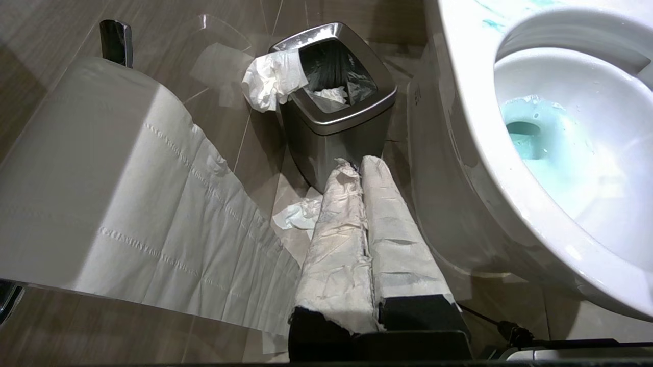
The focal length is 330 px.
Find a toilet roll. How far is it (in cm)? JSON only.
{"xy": [134, 226], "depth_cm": 15.3}
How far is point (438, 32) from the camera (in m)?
0.475
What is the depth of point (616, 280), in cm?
30.2
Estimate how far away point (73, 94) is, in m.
0.143
